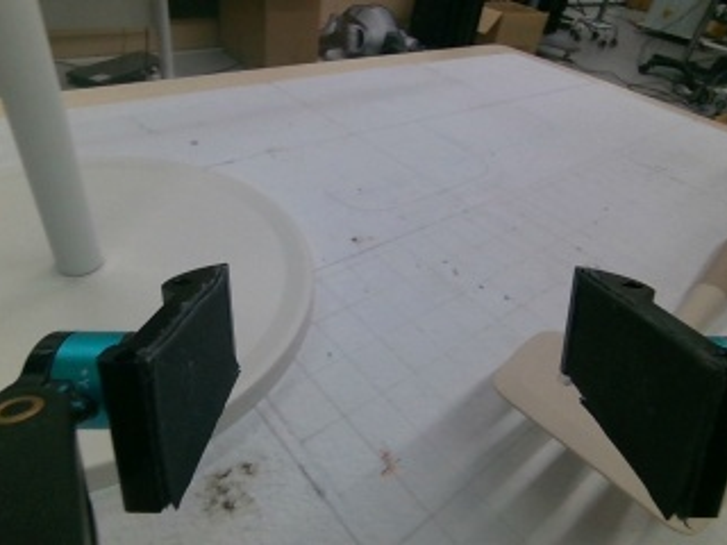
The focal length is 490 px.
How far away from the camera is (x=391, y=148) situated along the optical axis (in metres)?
0.388

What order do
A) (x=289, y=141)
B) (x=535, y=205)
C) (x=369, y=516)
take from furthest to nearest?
(x=289, y=141), (x=535, y=205), (x=369, y=516)

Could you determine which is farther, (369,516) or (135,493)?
(369,516)

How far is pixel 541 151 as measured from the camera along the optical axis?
42.4cm

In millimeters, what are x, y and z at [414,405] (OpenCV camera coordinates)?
(21, 54, 201)

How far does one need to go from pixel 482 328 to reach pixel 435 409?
5.8 cm

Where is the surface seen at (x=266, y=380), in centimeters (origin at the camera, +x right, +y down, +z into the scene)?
(-3.8, 4.2, 19.3)

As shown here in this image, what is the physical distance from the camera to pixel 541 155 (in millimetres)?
418

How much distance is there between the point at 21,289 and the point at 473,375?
19.8 cm

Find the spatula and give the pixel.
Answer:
(562, 393)

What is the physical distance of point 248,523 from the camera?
0.156 metres

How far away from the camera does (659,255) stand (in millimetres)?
317

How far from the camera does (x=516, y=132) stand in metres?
0.452

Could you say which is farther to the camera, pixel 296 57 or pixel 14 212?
pixel 296 57

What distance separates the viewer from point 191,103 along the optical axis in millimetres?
409

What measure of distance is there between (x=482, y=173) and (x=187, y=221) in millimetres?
222

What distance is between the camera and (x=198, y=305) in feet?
0.275

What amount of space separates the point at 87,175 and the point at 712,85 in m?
4.052
